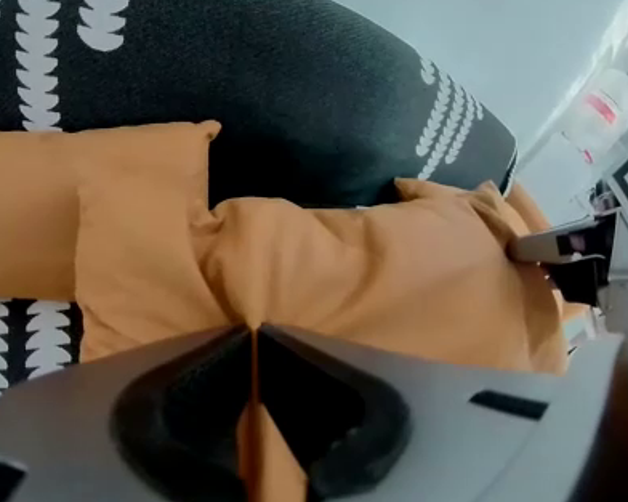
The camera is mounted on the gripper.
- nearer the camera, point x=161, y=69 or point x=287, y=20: point x=161, y=69
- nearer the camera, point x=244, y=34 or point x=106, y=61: point x=106, y=61
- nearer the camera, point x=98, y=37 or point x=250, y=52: point x=98, y=37
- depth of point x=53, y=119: 4.7 in
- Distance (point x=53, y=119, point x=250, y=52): 8.3 in
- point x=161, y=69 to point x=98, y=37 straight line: 2.6 in
